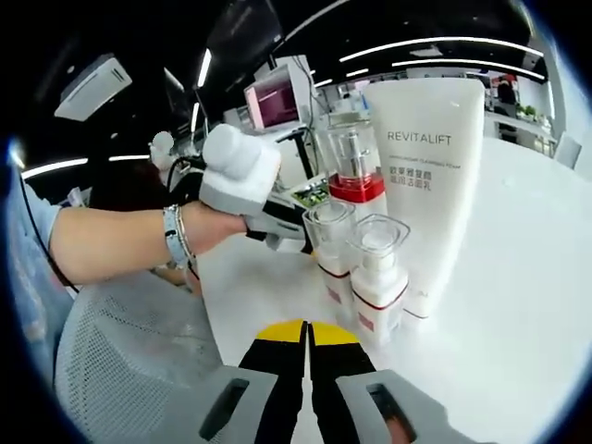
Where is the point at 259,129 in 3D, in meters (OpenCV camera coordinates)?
(-0.221, -0.458, 0.775)

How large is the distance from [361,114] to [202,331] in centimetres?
317.4

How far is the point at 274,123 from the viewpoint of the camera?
680 mm

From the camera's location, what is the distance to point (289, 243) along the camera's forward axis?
0.682 feet

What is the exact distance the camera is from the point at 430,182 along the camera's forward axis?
0.247 ft

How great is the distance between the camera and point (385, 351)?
140mm

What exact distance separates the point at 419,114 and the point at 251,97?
87.6 cm

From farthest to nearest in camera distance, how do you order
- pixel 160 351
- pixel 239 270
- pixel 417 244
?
pixel 239 270 → pixel 160 351 → pixel 417 244

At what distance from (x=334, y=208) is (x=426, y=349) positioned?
148 mm

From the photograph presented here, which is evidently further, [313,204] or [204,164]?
[313,204]

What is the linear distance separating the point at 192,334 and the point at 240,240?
21.0 cm

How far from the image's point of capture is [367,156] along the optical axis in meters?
0.12

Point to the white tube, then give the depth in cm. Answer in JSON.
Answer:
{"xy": [435, 175], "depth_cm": 7.2}

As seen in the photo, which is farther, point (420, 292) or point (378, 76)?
point (378, 76)

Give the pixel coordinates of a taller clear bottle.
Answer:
[355, 166]

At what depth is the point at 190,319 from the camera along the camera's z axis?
8.39 inches

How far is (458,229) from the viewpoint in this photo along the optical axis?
0.248 feet

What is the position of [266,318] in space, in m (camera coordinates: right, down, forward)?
(-0.048, 0.100, 0.207)

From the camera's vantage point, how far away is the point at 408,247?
101 millimetres
